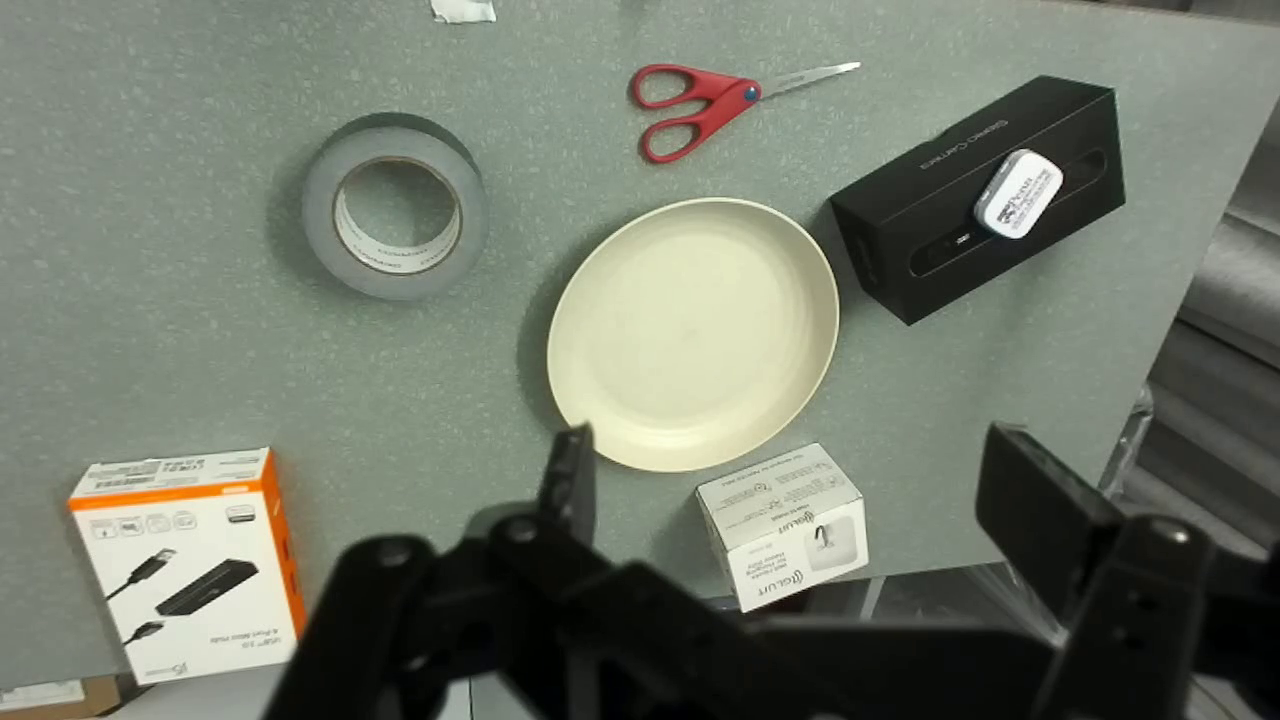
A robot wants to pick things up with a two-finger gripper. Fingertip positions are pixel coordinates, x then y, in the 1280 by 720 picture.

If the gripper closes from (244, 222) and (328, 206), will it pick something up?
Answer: No

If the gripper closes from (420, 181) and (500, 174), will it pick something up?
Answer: Yes

